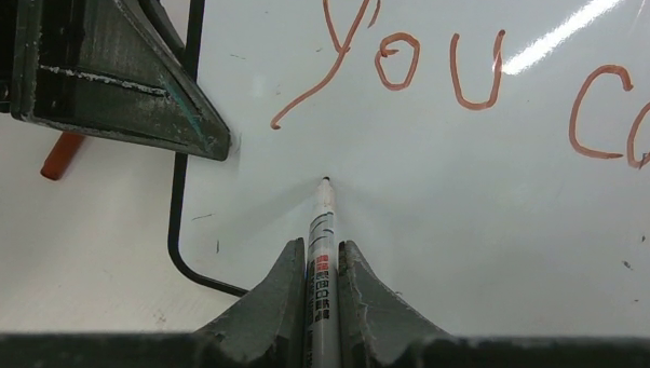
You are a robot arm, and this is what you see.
Can you see whether the surface at <98, 168> or the surface at <226, 290> is farther from the camera? Return JSON. -> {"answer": "surface at <98, 168>"}
Let me know the depth of the surface at <419, 323>. [centimetres] Return JSON. -> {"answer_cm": 8.3}
Need depth of the surface at <506, 71> from the camera. [centimetres] Return JSON. -> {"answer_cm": 17.9}
What is the depth value of the surface at <184, 167> (centimetres)? Return JSON. -> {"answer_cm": 22.5}
